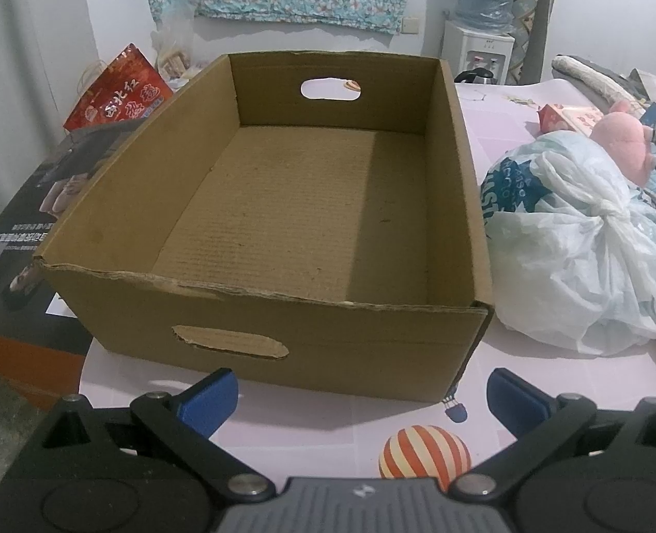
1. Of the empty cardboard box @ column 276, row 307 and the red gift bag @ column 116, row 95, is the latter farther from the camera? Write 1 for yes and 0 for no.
1
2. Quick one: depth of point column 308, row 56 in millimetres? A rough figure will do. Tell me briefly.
Maybe 435 millimetres.
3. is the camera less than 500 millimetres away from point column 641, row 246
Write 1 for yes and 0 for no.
1
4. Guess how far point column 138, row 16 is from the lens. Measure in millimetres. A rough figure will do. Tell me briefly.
Depth: 1326 millimetres.
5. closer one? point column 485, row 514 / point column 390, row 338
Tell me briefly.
Point column 485, row 514, I think.
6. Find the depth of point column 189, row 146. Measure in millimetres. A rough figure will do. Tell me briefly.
395 millimetres, roughly.
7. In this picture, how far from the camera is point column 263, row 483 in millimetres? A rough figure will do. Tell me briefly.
Somewhere near 61 millimetres.
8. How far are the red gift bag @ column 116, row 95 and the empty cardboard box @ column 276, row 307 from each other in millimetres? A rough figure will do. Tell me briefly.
1435 millimetres or so.
